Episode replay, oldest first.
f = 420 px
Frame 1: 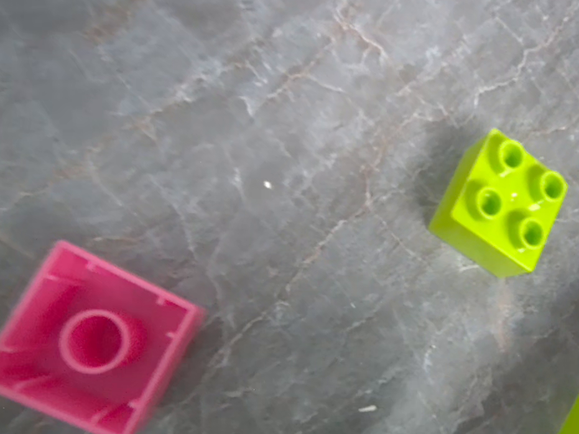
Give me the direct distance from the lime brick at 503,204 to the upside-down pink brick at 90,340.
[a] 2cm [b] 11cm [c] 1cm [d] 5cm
[b] 11cm
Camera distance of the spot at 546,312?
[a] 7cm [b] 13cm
[b] 13cm
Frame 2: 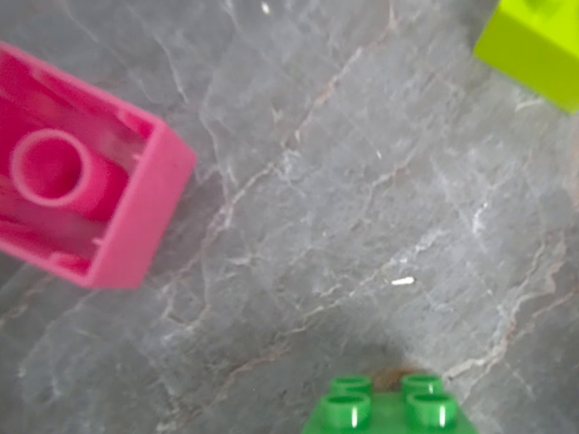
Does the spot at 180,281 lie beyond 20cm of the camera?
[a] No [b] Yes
[a] No
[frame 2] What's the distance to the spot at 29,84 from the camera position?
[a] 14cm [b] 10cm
[b] 10cm
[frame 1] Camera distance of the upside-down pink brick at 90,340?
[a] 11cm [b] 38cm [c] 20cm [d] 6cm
[a] 11cm
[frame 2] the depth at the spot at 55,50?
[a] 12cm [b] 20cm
[a] 12cm
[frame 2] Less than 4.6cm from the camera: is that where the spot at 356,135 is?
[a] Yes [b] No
[b] No
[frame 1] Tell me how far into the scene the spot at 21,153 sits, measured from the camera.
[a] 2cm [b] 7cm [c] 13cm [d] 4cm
[c] 13cm
